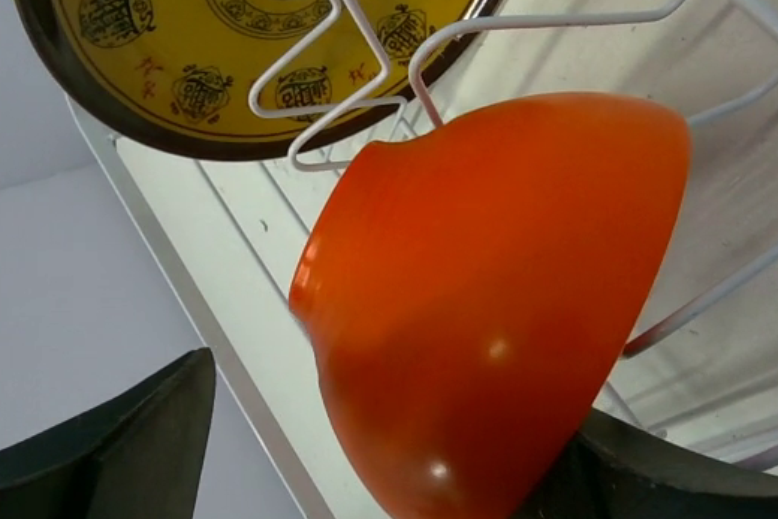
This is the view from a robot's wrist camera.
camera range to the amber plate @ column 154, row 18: 0.179 m
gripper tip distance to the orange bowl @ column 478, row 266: 0.063 m
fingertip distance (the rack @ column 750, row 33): 0.132 m
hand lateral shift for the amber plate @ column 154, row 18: 0.058 m to the left
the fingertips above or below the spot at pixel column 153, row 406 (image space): above
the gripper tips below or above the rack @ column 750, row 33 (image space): below
